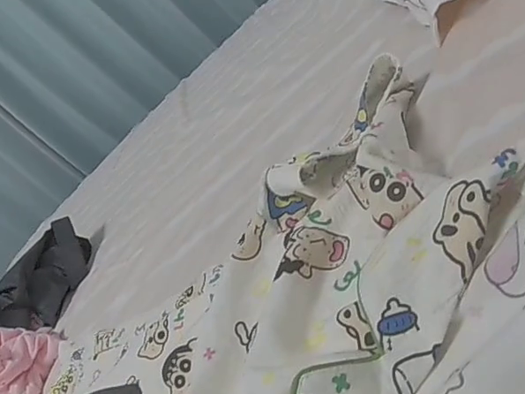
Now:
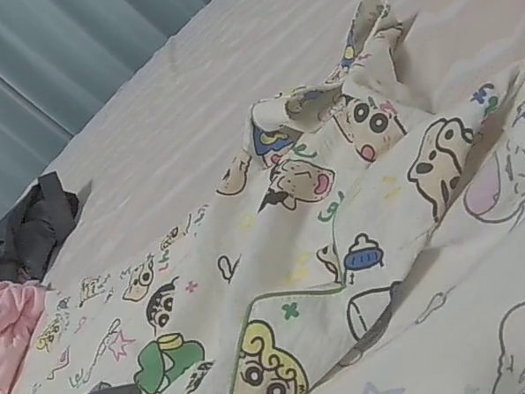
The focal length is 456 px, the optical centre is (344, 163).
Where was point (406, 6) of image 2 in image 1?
[417, 65]
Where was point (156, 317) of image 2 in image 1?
[172, 378]
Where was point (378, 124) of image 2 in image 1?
[396, 192]
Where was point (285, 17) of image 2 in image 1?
[296, 67]
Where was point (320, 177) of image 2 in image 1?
[335, 244]
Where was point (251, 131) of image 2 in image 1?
[264, 194]
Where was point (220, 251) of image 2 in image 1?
[236, 316]
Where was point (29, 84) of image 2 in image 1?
[41, 123]
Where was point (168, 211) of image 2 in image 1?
[183, 266]
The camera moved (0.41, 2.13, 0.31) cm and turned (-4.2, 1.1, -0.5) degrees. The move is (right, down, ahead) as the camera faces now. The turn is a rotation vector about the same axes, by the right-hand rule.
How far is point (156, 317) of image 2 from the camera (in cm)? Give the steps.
Match in image 1: (172, 378)
Lens distortion: too large to triangulate
Depth: about 32.3 cm
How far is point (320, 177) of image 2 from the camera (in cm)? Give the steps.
Match in image 1: (335, 244)
Lens distortion: small
Without the rotation = (335, 244) rotated by (4.2, -1.1, 0.5) degrees = (326, 210)
Shift in y = 210 - 177 = 33 px
Pixels from centre = 210 - 163 = 47 px
Depth = (focal length * move down - pixels from centre * move ahead) / shift = (456 * 2.13 - 47 * 0.31) / 33 = (971.28 - 14.57) / 33 = 956.71 / 33 = 29.0 cm
